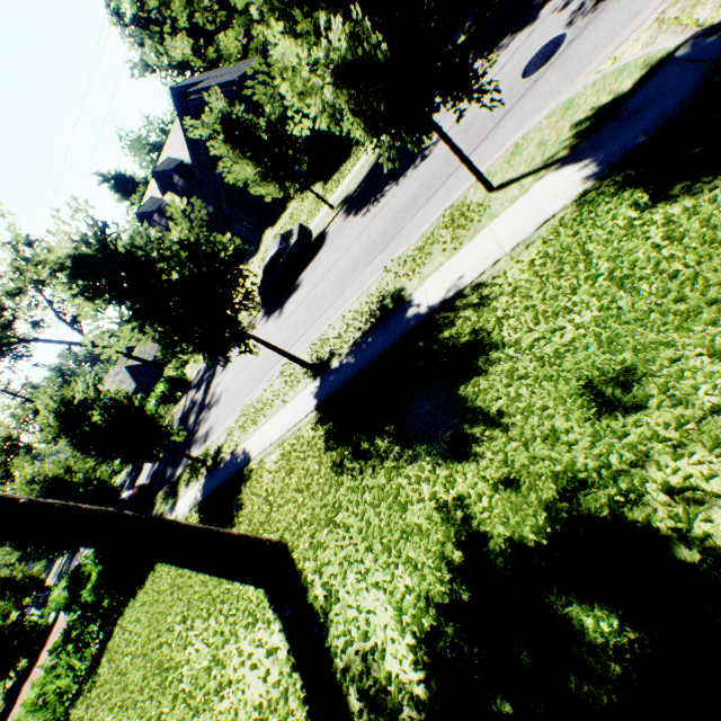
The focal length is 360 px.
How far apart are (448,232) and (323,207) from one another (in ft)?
48.5

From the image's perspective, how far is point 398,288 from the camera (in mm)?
9000

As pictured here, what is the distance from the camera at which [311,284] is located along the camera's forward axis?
52.3 ft

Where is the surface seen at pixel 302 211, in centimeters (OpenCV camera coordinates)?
(-411, -1058, 2556)

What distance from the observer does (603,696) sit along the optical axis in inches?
96.0

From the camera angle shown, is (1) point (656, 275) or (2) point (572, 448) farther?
(1) point (656, 275)

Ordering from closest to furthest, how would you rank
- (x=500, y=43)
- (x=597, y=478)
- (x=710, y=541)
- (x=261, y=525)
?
(x=710, y=541) < (x=597, y=478) < (x=261, y=525) < (x=500, y=43)

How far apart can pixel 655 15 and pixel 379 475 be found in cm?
925

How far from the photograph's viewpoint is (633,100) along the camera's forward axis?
5648 millimetres

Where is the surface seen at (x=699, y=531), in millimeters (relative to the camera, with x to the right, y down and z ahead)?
(2359, 1189, 2512)

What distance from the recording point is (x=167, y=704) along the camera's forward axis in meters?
7.25

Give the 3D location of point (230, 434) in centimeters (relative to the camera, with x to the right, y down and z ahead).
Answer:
(-533, 302, 1477)

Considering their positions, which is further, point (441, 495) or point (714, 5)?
point (714, 5)

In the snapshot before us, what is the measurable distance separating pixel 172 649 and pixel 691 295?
11.9 meters

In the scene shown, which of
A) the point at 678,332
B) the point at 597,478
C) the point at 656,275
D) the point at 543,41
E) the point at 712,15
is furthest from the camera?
the point at 543,41

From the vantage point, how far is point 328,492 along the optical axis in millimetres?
6875

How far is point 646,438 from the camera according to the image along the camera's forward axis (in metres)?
3.07

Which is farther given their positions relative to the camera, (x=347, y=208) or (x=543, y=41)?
(x=347, y=208)

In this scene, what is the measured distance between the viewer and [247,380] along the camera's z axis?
674 inches

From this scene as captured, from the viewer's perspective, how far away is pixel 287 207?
29.1 meters

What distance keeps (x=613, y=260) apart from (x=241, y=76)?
30.1 meters

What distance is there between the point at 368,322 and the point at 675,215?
632cm

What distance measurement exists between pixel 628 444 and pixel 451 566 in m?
2.19
